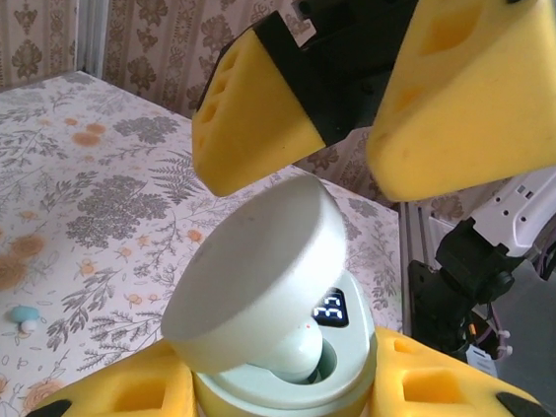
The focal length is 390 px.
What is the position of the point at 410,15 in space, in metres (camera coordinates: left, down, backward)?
(-0.045, -0.066, -0.130)

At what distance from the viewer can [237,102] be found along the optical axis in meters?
0.142

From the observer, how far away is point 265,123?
0.495ft

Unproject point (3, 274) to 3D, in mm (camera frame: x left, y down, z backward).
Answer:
(267, 64, -366)

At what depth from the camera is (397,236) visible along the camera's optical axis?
684mm

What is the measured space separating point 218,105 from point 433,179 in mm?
90

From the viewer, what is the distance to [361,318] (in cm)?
8.1

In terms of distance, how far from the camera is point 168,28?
75.9 centimetres

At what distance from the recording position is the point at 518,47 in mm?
64

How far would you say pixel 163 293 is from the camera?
414 millimetres

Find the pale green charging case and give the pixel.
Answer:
(252,272)

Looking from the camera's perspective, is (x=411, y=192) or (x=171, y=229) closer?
(x=411, y=192)

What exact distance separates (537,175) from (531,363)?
28.7 centimetres

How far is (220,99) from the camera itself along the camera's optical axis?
0.471 feet

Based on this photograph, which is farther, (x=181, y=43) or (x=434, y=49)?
(x=181, y=43)

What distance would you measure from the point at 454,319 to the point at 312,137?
44.3cm

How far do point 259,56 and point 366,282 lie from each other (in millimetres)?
453

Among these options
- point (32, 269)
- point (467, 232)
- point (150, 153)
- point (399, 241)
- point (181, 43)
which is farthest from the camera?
point (181, 43)
